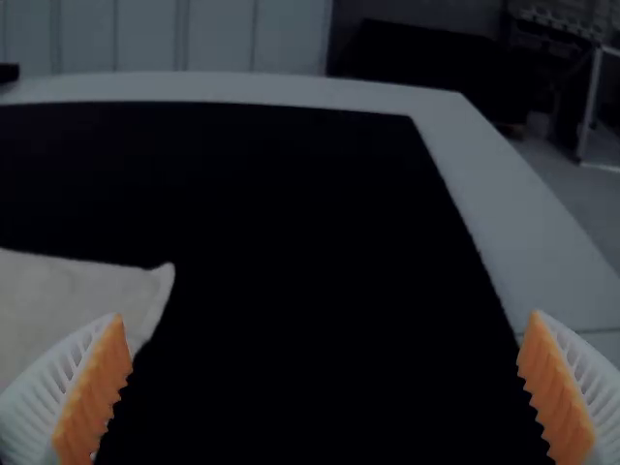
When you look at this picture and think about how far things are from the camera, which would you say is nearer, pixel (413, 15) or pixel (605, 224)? Pixel (605, 224)
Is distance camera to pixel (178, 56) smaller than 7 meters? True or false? True
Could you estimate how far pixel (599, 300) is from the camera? ~0.49 meters
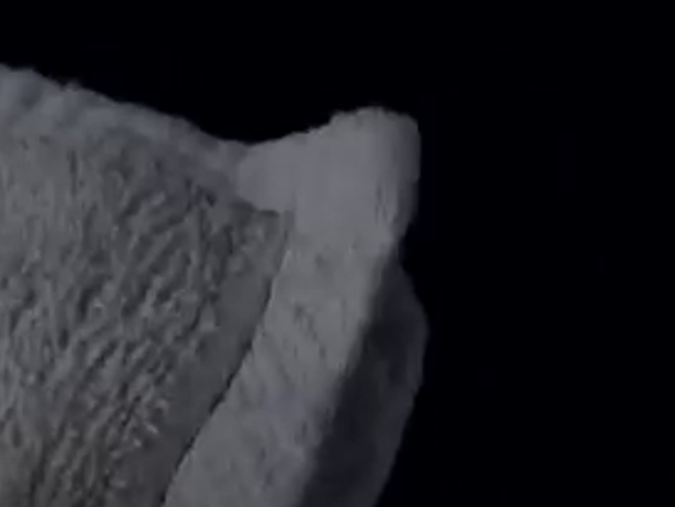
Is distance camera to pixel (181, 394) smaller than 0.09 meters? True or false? False
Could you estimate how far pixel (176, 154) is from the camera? ~0.17 meters
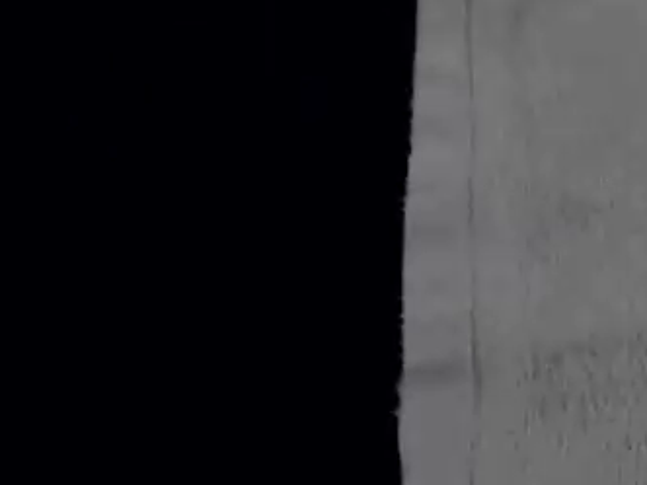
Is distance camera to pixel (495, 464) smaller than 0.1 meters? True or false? False
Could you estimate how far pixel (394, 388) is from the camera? ~0.21 meters
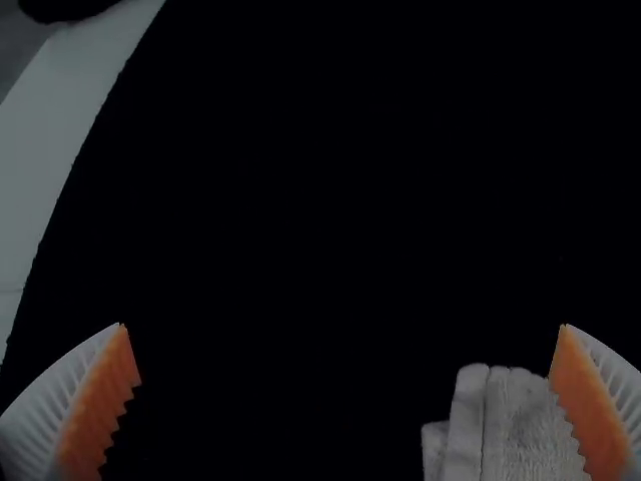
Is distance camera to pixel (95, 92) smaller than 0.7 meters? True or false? True
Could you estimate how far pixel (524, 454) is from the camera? ~0.20 meters
